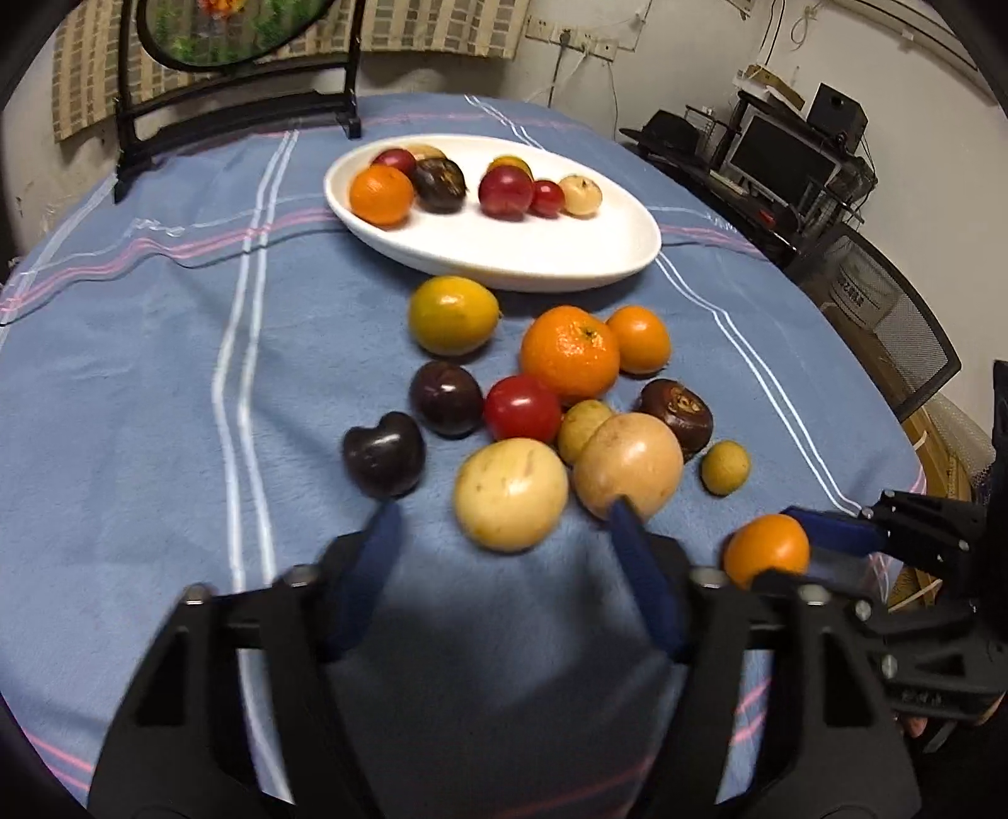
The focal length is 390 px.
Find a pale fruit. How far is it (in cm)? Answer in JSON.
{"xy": [509, 493], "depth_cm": 11.5}
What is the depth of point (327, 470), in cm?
13.4
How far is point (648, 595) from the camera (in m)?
0.078
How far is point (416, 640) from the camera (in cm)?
10.6
